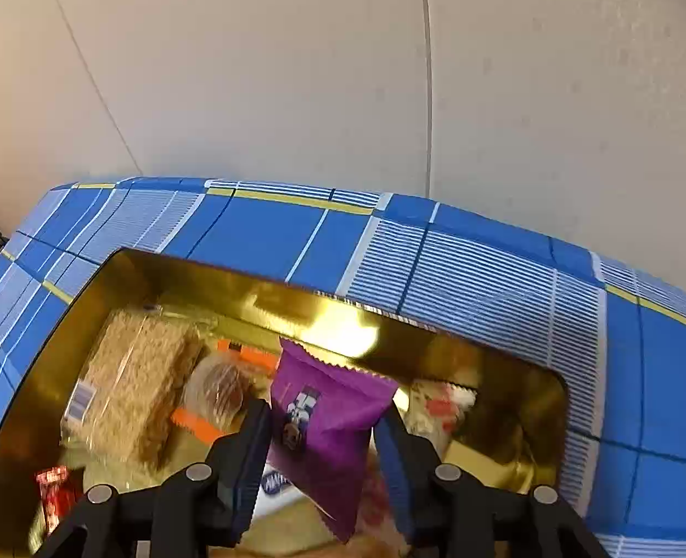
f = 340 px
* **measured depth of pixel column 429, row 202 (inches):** 9.1
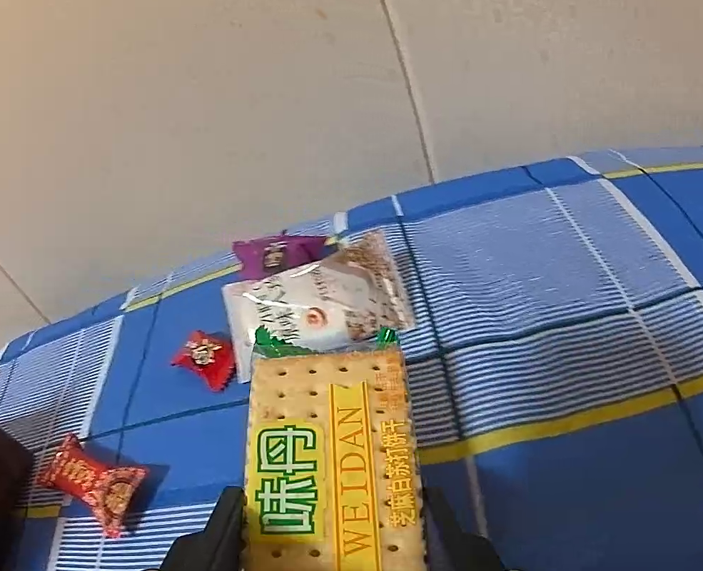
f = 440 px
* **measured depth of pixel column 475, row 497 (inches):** 5.4
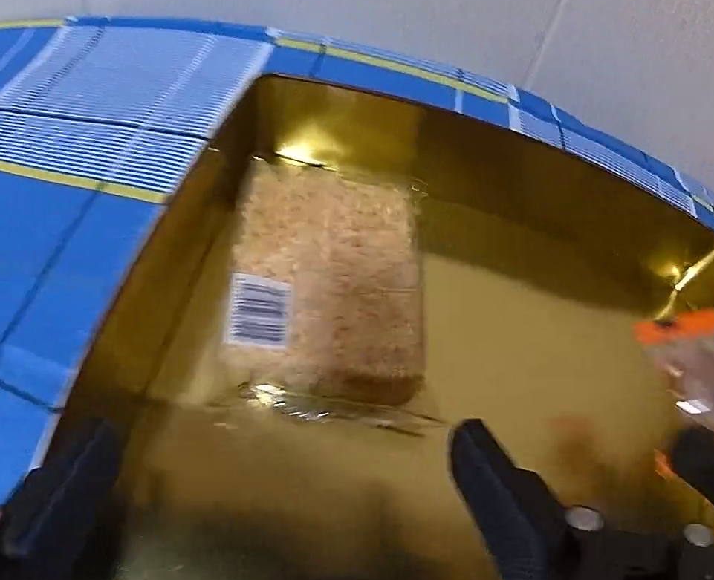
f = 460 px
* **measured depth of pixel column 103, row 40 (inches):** 10.4
